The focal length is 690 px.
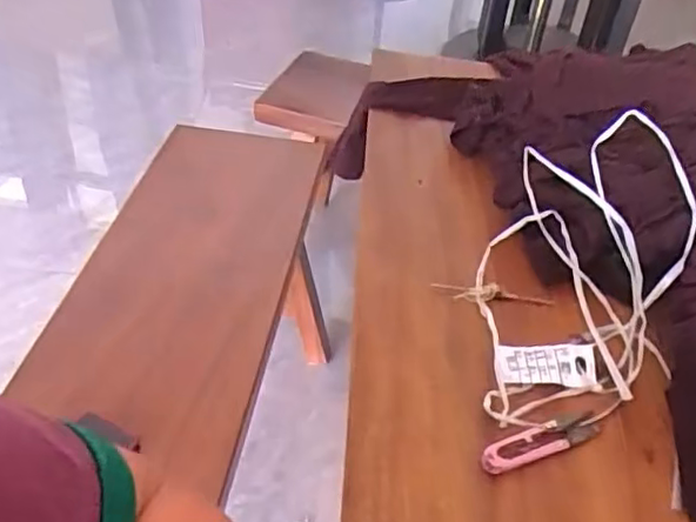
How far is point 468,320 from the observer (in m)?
0.55

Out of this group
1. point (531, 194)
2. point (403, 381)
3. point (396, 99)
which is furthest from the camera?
point (396, 99)

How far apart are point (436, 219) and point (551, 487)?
0.28 meters

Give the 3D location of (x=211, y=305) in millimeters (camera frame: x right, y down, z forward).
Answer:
(-206, 66, 1055)

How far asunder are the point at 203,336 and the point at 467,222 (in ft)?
1.85

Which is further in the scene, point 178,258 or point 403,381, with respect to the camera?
point 178,258

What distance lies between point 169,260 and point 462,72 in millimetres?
504

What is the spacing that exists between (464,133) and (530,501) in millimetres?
418

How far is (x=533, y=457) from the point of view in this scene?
18.15 inches

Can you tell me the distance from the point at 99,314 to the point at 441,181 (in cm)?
64.1

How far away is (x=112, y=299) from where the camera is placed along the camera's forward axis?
1086 millimetres

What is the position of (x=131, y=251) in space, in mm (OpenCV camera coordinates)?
(-325, -15, 1057)

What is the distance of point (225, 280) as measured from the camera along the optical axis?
1.03 m

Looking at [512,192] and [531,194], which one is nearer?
[531,194]

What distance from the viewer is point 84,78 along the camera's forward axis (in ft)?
8.30

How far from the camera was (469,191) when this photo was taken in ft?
2.25

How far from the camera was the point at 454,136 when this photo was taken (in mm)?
759

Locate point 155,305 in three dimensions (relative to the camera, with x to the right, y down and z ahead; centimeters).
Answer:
(-29.3, 6.7, 107.2)

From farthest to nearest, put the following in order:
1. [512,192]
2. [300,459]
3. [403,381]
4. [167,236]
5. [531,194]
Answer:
[300,459] → [167,236] → [512,192] → [531,194] → [403,381]

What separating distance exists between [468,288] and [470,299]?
1.4cm

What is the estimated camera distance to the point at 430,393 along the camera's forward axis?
0.50 metres

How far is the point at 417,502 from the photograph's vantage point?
1.433 feet

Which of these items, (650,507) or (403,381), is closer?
(650,507)
